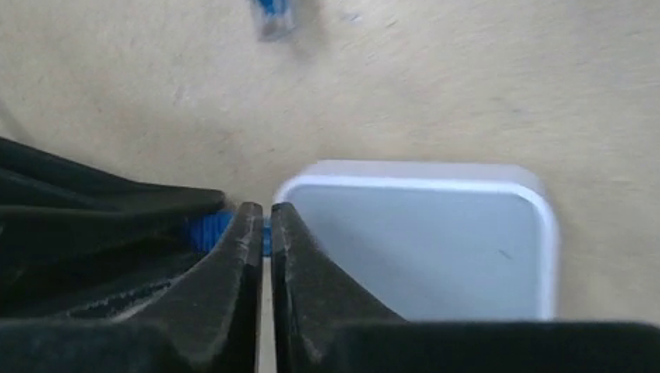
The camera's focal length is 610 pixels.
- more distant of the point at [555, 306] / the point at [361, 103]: The point at [361, 103]
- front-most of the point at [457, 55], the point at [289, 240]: The point at [289, 240]
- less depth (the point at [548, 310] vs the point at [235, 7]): The point at [548, 310]
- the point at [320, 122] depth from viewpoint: 0.193 meters
